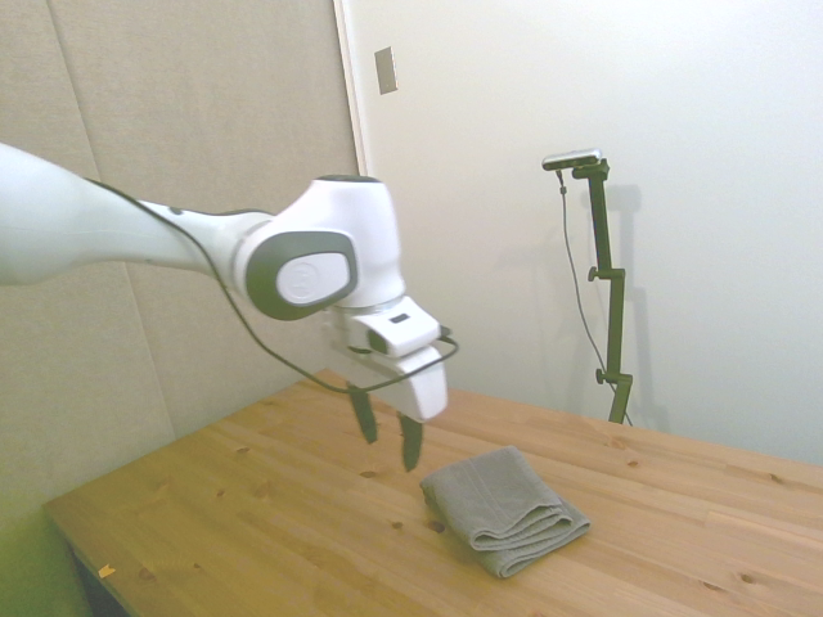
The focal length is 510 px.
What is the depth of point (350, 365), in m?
0.630
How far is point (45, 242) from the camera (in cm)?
36.4
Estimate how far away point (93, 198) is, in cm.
41.8
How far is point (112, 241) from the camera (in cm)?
46.5
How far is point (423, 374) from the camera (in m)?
0.526
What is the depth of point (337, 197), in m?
0.495
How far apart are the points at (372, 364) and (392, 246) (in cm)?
14.4
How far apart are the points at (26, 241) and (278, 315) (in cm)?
19.9
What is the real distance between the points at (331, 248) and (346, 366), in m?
0.206
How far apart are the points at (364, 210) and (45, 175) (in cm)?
25.7
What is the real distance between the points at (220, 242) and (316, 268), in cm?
13.6
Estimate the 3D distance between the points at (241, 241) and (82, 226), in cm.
13.7
